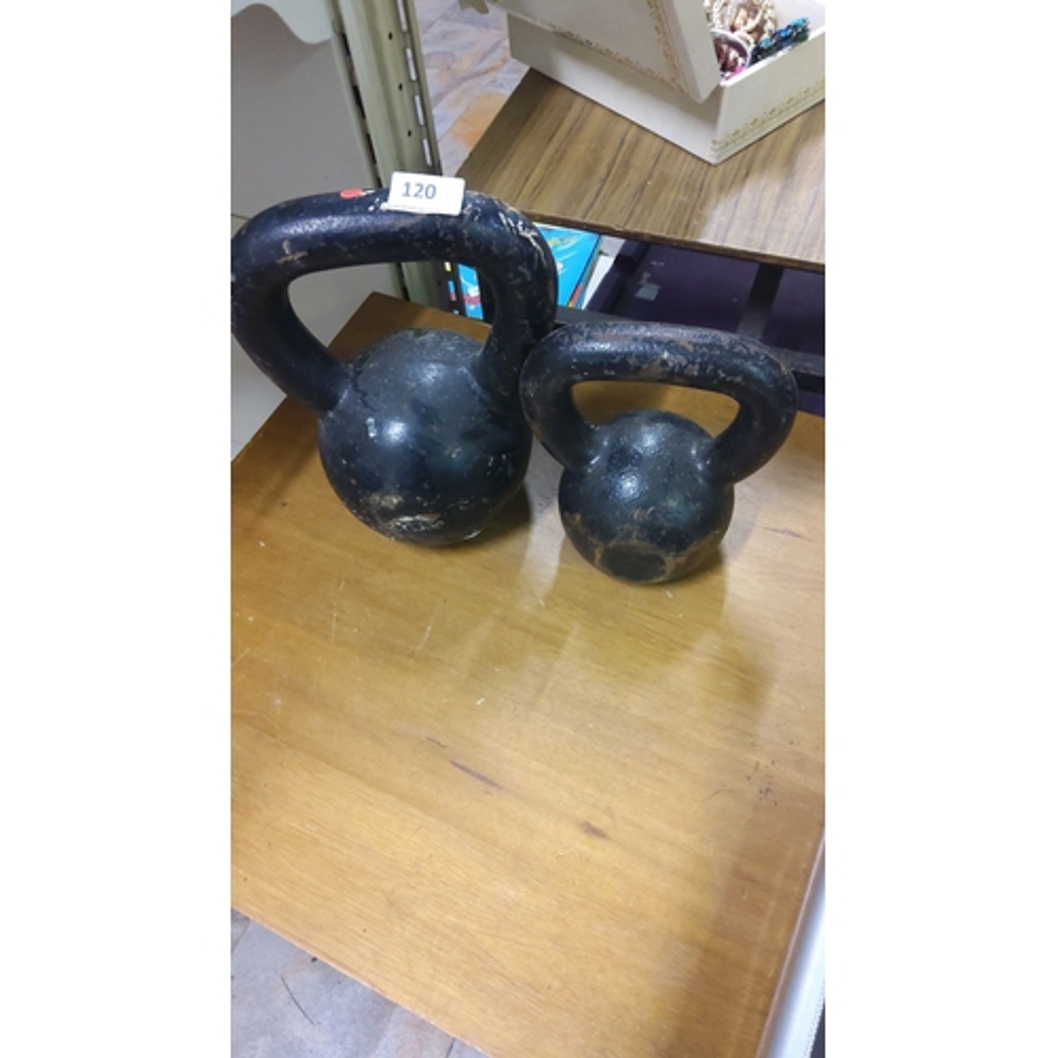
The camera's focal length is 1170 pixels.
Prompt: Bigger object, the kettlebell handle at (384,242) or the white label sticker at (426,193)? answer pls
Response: kettlebell handle

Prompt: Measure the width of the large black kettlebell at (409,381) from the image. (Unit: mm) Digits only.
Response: 181

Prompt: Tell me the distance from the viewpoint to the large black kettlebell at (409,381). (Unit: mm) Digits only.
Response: 777

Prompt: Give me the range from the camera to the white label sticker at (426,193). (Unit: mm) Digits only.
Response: 676

